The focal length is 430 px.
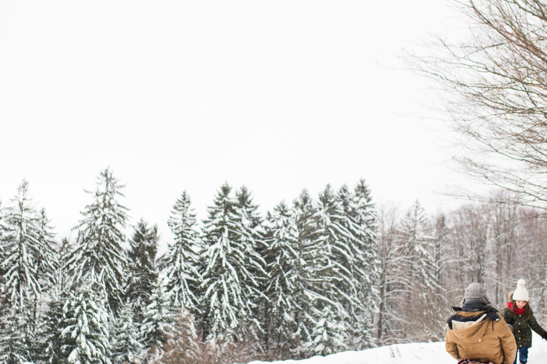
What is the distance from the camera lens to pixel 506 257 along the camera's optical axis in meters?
36.4

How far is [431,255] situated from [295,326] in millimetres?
13694

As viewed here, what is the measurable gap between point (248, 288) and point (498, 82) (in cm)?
2405

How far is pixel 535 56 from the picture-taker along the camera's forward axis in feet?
17.5

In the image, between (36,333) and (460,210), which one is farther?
(460,210)

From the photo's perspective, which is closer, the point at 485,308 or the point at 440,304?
the point at 485,308

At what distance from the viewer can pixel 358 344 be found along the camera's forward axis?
93.7 ft

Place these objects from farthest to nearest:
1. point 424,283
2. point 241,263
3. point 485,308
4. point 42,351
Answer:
point 424,283
point 241,263
point 42,351
point 485,308

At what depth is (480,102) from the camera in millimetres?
6339

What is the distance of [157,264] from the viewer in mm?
30259

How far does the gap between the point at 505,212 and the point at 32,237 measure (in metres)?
26.7

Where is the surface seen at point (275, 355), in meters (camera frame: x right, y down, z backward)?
(0.07, 10.57, -26.07)

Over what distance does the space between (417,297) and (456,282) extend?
9311mm

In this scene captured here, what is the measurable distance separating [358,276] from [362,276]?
0.33 m

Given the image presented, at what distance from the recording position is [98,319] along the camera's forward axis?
2118 centimetres

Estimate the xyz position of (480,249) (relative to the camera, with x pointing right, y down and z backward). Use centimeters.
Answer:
(1616, 531, -3439)

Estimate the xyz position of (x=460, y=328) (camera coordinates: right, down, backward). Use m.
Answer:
(2.17, 1.71, -5.11)

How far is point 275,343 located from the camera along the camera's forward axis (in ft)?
92.6

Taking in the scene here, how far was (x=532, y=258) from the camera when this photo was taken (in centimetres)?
3749

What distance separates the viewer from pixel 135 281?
29.1m

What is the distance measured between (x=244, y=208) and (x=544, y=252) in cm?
2318

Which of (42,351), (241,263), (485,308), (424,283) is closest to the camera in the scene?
(485,308)

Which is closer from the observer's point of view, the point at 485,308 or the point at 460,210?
the point at 485,308
